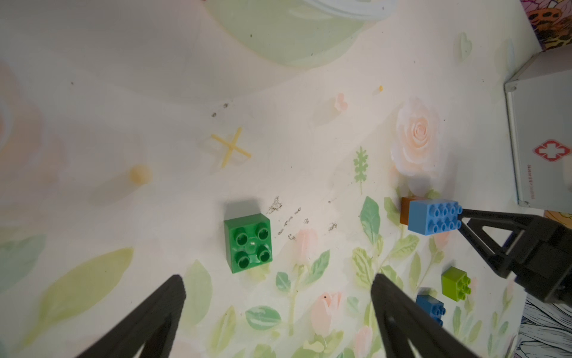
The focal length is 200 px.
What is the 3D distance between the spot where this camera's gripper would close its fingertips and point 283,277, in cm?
9.6

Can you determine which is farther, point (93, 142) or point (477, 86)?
point (477, 86)

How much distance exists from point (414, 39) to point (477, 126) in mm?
196

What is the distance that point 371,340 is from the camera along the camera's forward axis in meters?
0.243

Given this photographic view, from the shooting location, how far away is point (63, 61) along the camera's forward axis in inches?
4.40

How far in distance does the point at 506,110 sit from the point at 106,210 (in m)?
0.597

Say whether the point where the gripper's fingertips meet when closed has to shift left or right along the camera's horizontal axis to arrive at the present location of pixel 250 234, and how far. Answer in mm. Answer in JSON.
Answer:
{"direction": "left", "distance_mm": 22}

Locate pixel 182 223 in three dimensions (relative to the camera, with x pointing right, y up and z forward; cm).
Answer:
(-7.0, -3.3, 14.4)

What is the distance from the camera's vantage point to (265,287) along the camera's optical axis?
6.95 inches

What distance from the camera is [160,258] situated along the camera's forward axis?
0.456 ft

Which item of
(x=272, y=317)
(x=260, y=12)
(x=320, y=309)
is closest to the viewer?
(x=260, y=12)

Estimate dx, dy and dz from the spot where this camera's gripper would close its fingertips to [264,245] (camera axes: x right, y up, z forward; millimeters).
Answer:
(-11, 0, 56)

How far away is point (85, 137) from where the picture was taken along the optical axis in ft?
0.386

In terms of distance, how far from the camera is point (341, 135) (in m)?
0.203

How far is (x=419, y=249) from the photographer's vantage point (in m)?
0.277

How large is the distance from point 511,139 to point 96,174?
0.617 meters

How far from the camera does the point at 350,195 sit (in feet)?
0.700

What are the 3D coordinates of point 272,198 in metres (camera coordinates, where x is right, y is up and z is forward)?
(-0.006, -0.020, 0.174)

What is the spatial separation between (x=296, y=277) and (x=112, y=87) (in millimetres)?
196

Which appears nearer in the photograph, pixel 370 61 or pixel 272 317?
pixel 272 317

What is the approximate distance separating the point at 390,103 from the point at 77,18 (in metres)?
0.270

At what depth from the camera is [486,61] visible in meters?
0.328

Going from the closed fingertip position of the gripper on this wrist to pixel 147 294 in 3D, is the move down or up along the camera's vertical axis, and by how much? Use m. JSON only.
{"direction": "down", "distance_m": 0.027}

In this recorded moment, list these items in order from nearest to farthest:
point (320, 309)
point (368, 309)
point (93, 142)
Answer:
1. point (93, 142)
2. point (320, 309)
3. point (368, 309)

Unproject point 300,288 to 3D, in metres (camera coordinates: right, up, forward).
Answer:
(0.020, -0.104, 0.193)

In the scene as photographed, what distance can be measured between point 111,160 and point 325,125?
6.58 inches

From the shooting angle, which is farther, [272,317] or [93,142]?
[272,317]
